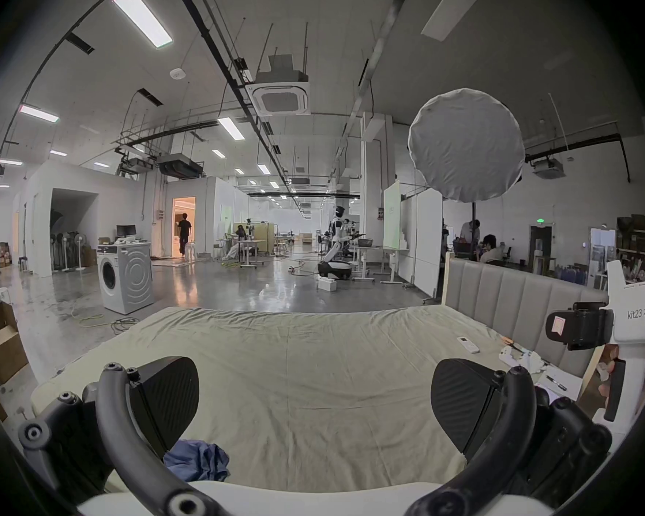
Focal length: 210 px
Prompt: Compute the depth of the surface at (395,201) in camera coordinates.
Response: approx. 4.24m

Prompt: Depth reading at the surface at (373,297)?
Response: approx. 3.17m

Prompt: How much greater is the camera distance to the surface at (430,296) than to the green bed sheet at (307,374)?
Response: approx. 2.43m

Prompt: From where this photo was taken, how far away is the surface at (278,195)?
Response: approx. 7.21m

